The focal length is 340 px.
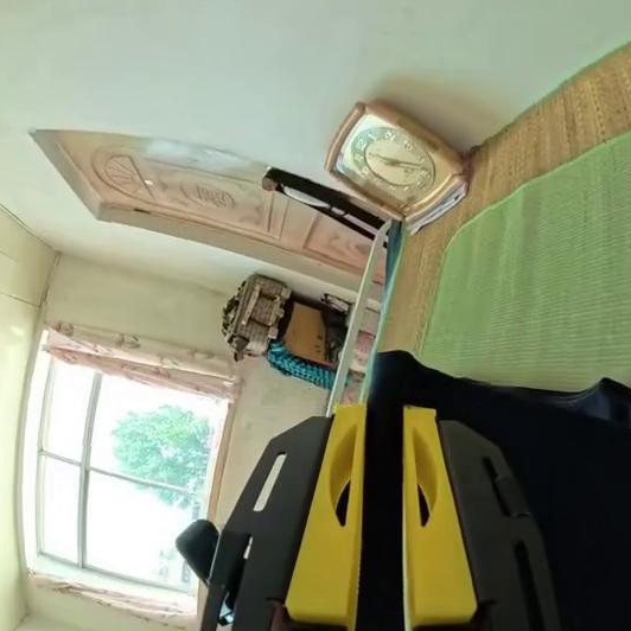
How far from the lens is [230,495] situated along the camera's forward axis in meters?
3.560

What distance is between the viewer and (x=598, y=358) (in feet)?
1.255

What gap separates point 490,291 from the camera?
72.8 centimetres

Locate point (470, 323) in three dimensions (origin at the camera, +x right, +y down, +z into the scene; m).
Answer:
(0.369, 0.005, 0.766)

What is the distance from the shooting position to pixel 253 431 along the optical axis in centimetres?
378.5

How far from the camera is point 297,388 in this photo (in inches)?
155.17

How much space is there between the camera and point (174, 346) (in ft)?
12.320

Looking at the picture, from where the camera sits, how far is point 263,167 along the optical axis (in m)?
1.640

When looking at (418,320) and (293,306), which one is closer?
(418,320)

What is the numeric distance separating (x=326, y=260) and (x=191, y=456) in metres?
2.814

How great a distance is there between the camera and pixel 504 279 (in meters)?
0.689

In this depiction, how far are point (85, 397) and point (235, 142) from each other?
373.2 cm

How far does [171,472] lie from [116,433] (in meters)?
0.843

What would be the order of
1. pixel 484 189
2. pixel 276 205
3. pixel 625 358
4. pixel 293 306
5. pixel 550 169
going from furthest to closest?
1. pixel 293 306
2. pixel 276 205
3. pixel 484 189
4. pixel 550 169
5. pixel 625 358

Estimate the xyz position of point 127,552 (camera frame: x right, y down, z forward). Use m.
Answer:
(-2.705, 2.828, 3.440)

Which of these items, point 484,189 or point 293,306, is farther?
point 293,306

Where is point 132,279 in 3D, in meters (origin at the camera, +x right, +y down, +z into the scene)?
(-2.126, -0.521, 3.785)

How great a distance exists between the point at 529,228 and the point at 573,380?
1.269ft

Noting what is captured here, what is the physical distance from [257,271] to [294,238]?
66.9 centimetres

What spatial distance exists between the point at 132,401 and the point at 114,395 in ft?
0.817

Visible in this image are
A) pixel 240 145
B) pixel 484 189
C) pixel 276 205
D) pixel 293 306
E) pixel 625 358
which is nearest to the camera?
pixel 625 358

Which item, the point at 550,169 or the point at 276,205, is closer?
the point at 550,169

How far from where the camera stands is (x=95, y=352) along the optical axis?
3669mm
